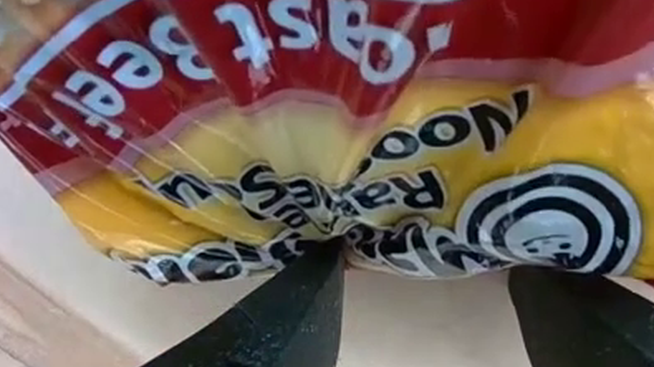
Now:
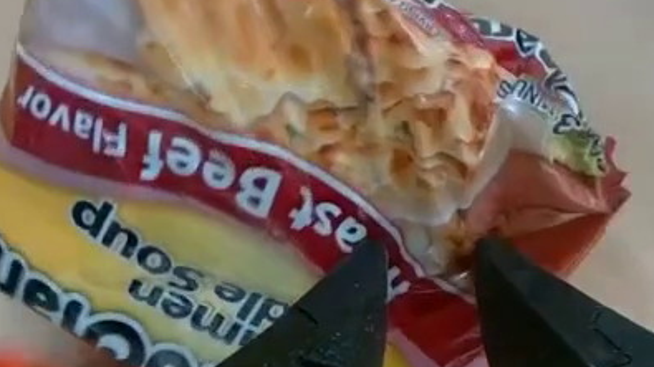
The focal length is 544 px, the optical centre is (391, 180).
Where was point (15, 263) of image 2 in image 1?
moved
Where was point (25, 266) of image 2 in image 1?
moved
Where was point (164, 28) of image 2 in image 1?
out of view
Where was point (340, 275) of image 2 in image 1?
on the gripper
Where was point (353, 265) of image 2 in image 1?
on the gripper
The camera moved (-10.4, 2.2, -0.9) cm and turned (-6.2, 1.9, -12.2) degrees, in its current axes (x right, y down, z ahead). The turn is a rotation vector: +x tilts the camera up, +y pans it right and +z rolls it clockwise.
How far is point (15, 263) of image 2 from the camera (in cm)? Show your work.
Same point in image 1: it moved, so can't triangulate
Estimated depth ≈ 10.7 cm
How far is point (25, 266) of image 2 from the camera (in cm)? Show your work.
Same point in image 1: it moved, so can't triangulate
Estimated depth ≈ 10.7 cm
